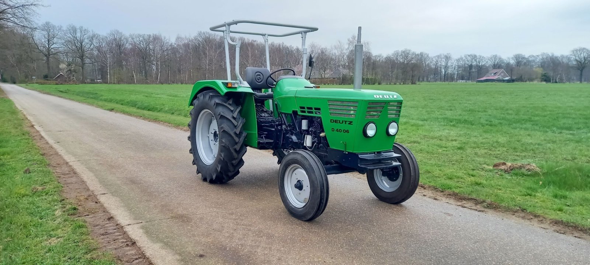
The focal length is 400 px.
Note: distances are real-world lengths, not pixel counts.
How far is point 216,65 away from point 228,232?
726 cm

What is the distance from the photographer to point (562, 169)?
19.9 feet

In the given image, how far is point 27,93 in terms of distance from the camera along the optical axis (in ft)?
107

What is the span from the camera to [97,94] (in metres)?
29.1

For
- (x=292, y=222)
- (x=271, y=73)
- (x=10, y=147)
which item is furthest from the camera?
(x=10, y=147)

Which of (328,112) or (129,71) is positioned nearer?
(328,112)

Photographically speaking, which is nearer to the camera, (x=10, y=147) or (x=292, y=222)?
(x=292, y=222)

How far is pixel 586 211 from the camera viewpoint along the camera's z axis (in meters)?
4.51

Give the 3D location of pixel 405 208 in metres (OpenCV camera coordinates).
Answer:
(1.30, 0.90, 4.65)

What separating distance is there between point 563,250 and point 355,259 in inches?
75.0

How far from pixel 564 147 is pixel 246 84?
7.29 m

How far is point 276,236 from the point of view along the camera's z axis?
377 centimetres

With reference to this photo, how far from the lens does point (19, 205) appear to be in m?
4.38

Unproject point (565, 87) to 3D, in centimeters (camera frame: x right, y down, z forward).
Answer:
(3811, -642, 5584)

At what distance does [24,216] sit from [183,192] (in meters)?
1.74

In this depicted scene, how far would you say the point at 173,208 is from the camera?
451cm

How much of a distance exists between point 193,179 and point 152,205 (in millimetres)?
1284

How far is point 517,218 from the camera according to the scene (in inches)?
172

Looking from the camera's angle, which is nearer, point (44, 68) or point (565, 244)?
point (565, 244)

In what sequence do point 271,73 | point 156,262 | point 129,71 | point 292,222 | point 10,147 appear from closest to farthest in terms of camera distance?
point 156,262
point 292,222
point 271,73
point 10,147
point 129,71

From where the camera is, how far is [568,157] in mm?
7512

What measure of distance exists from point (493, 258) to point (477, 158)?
448cm

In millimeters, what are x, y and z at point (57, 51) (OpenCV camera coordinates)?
(-45986, -15686, 76812)
